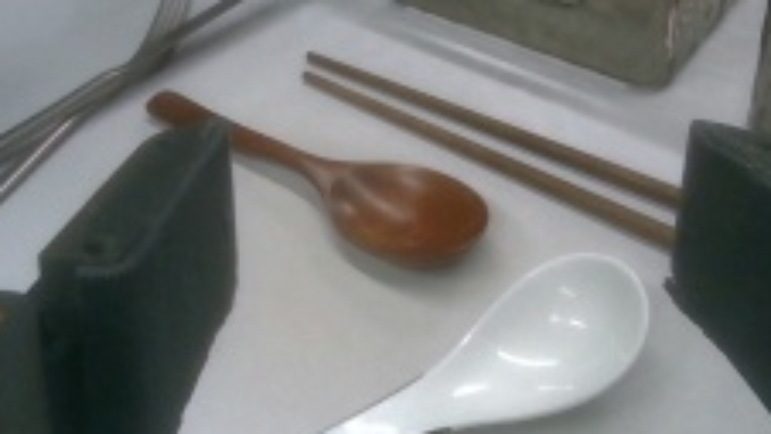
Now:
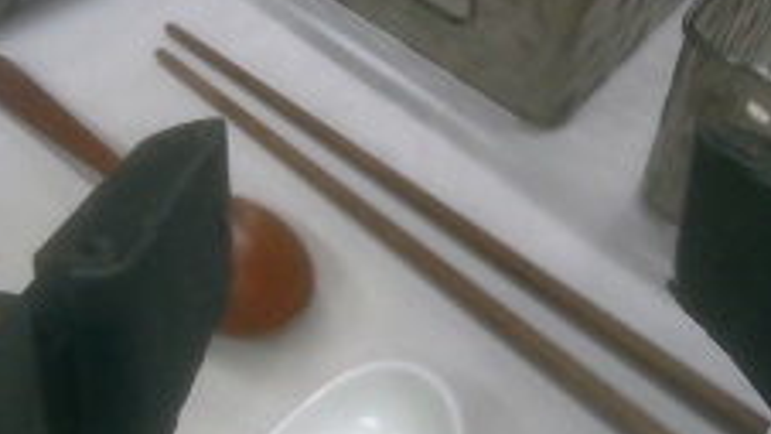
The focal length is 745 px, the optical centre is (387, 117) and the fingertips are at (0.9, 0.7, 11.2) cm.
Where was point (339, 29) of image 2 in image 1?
[456, 41]
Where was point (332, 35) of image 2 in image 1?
[451, 46]
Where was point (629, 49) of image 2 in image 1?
[714, 22]
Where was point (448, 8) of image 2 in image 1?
out of view
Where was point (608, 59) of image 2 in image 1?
[699, 29]
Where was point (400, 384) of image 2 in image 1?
[591, 268]
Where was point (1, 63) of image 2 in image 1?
[171, 96]
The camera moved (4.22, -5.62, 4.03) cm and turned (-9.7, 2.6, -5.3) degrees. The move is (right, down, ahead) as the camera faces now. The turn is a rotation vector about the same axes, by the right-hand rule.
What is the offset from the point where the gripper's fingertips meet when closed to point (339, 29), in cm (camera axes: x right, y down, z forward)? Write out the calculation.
Same point in image 1: (456, 41)
Lens distortion: small
Corrected for the turn = (456, 41) rotated by (9.7, -2.6, 5.3) degrees = (436, -84)
Shift in y = -84 - 29 = -113 px
Pixels from centre = -84 - 117 = -201 px
Depth = (focal length × move down - pixels from centre × move ahead) / shift = (745 × (-5.62) - (-201) × 4.03) / (-113) = (-4186.9 - (-810.03)) / (-113) = -3376.87 / (-113) = 29.9 cm
Right of the camera = (x - centre x) × depth / focal length = (339 - 387) × 29.9 / 745 = -1.9 cm
Down from the camera = (y - centre y) × depth / focal length = (29 - 117) × 29.9 / 745 = -3.5 cm
Offset = (right, down, depth) - fingertips = (-1.9, -3.5, 29.9) - (0.9, 0.7, 11.2) = (-2.8, -4.2, 18.7) cm
Would closing now pinch that exact spot? no
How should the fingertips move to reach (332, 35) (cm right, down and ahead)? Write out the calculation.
Same point in image 1: (451, 46)
Lens distortion: small
Corrected for the turn = (451, 46) rotated by (9.7, -2.6, 5.3) degrees = (431, -79)
Shift in y = -79 - 35 = -114 px
Pixels from centre = -79 - 117 = -196 px
Depth = (focal length × move down - pixels from centre × move ahead) / shift = (745 × (-5.62) - (-196) × 4.03) / (-114) = (-4186.9 - (-789.88)) / (-114) = -3397.02 / (-114) = 29.8 cm
Right of the camera = (x - centre x) × depth / focal length = (332 - 387) × 29.8 / 745 = -2.2 cm
Down from the camera = (y - centre y) × depth / focal length = (35 - 117) × 29.8 / 745 = -3.3 cm
Offset = (right, down, depth) - fingertips = (-2.2, -3.3, 29.8) - (0.9, 0.7, 11.2) = (-3.1, -4.0, 18.6) cm
Would closing now pinch that exact spot? no
